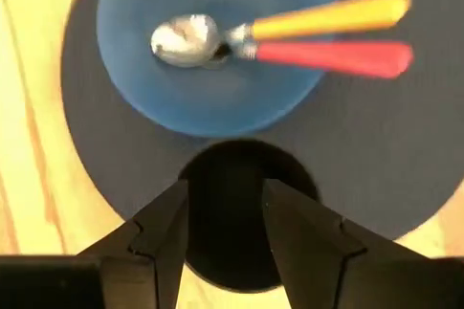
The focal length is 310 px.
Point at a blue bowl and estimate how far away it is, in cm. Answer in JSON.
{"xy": [222, 102], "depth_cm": 25.2}
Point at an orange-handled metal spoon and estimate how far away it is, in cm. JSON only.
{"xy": [370, 11], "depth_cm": 18.6}
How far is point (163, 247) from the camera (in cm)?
6.3
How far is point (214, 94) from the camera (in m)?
0.266
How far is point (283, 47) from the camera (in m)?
0.220
